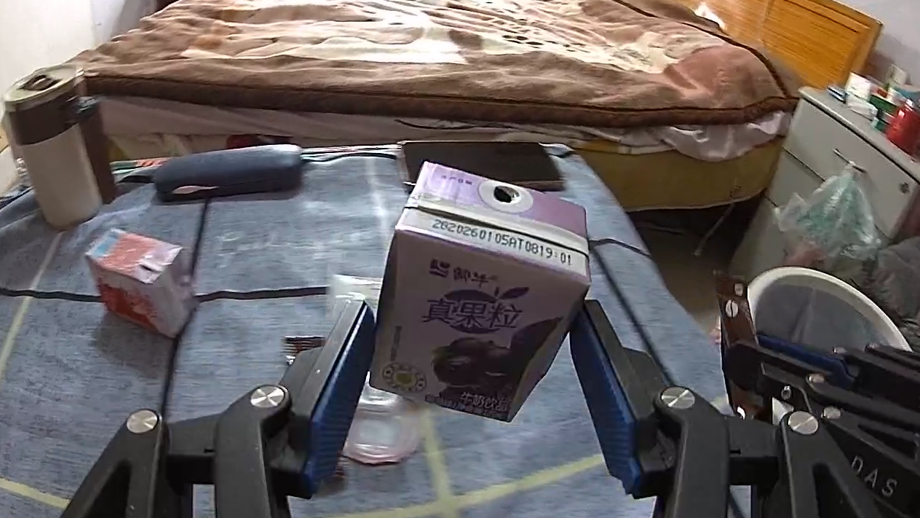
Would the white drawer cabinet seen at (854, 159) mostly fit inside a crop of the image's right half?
yes
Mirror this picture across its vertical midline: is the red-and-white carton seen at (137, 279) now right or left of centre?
right
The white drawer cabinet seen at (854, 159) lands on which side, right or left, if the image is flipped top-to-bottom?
right
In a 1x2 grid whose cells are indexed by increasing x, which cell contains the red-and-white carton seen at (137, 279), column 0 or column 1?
column 0
